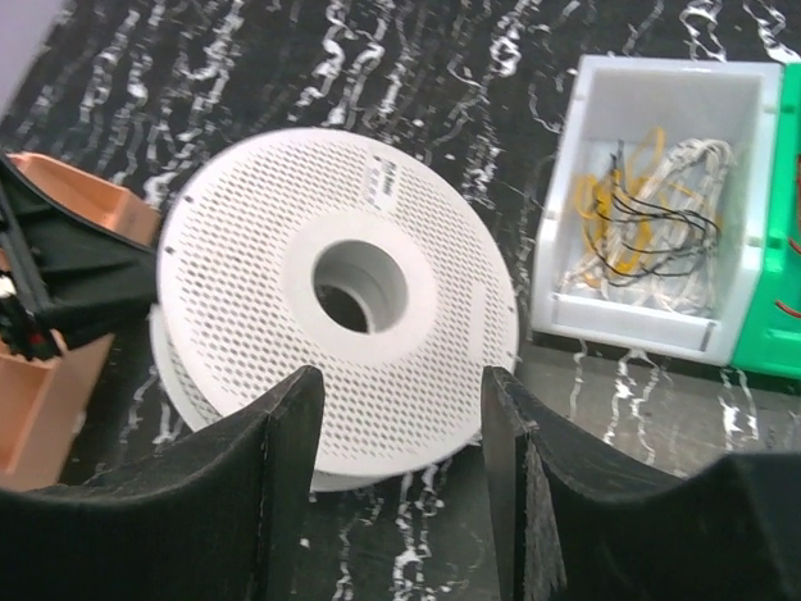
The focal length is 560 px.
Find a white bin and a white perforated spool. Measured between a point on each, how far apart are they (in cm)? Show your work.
White bin: pixel (704, 99), depth ≈ 35.5 cm
White perforated spool: pixel (308, 191), depth ≈ 29.6 cm
Difference across the image ≈ 25.3 cm
Depth difference = 35.5 − 29.6 = 5.9 cm
Total distance = √(difference across the image² + depth difference²) = √(25.3² + 5.9²) = 26.0 cm
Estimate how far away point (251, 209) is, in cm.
28.1
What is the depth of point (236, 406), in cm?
24.2
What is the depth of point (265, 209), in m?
0.284
